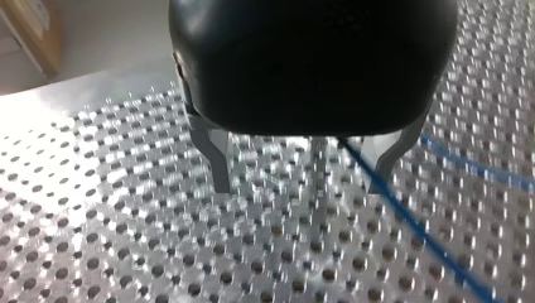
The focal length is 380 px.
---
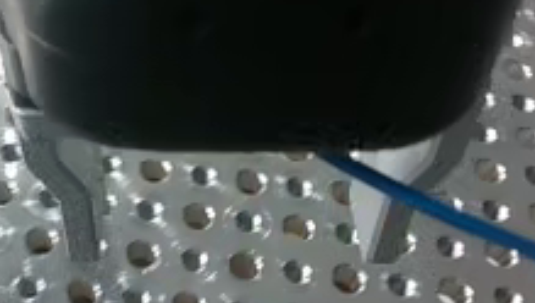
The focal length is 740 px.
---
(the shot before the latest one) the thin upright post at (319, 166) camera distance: 28.9 centimetres
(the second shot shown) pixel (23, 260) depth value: 19.3 centimetres
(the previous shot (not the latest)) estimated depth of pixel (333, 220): 25.9 centimetres
